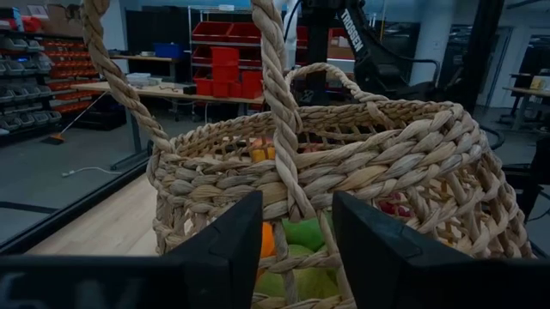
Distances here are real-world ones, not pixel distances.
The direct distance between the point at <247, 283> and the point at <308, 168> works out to 73mm.
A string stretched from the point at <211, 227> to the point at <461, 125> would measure 150mm.
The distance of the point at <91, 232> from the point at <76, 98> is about 4215mm.
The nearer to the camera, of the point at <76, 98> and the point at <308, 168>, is the point at <308, 168>.
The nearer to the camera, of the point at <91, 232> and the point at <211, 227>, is the point at <211, 227>.
